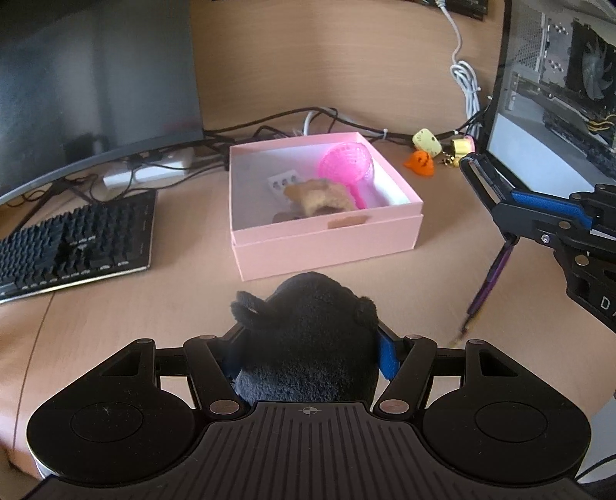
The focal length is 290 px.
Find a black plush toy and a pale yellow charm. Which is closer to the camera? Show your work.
Black plush toy: pixel (308, 331), depth ≈ 11.0 cm
Pale yellow charm: pixel (427, 142), depth ≈ 47.5 cm
Comparison: 11.0 < 47.5
Closer to the camera: black plush toy
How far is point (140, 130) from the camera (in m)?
0.336
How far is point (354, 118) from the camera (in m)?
0.494
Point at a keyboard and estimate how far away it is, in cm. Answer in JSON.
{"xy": [76, 242], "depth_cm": 29.8}
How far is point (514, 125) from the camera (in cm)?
37.2
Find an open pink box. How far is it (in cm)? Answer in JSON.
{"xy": [327, 246], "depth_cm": 29.0}
